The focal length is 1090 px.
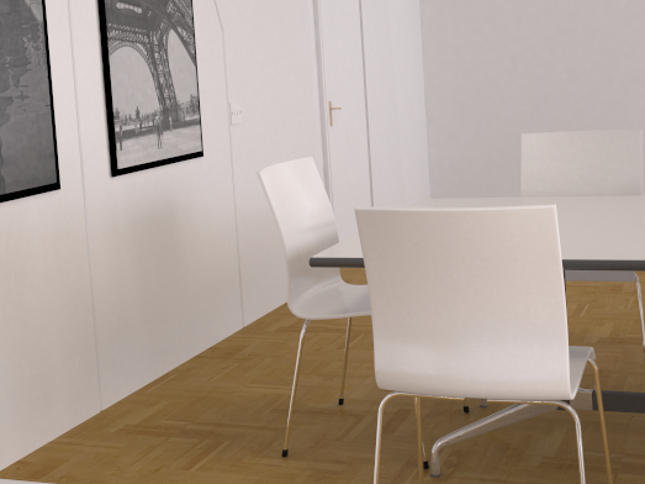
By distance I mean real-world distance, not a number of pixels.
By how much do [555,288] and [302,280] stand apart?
135cm

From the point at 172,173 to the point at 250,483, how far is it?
5.62ft

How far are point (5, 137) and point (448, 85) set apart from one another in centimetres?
585

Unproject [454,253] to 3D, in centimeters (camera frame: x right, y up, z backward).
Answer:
(30, -3, -255)

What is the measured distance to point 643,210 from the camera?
3610 mm

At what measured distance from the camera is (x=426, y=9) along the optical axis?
8951mm

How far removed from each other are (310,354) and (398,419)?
97 centimetres

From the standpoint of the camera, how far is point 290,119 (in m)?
5.97

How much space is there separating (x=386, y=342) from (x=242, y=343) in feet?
8.05

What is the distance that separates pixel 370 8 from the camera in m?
7.78

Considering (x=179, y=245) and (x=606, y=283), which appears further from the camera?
(x=606, y=283)

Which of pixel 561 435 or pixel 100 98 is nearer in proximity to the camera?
pixel 561 435

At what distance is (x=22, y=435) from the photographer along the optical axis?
3776 mm

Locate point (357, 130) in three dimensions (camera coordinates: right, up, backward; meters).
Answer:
(0.24, 0.76, -7.43)

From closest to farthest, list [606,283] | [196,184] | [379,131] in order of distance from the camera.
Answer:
[196,184], [606,283], [379,131]

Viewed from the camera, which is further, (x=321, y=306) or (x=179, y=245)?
(x=179, y=245)

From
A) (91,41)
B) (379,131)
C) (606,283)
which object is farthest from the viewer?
(379,131)

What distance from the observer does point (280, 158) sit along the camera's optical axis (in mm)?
5842

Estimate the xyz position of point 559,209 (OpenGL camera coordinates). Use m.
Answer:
(0.80, 0.11, -3.75)

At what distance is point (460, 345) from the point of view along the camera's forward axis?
263cm

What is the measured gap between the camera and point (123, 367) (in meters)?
4.38

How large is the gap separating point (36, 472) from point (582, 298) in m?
3.03

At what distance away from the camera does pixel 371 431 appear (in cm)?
384
